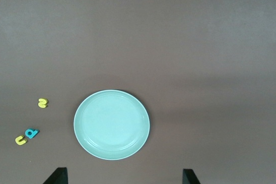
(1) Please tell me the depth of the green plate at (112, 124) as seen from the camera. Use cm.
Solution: Close to 53.2 cm.
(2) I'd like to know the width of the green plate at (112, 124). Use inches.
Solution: roughly 7.8 in
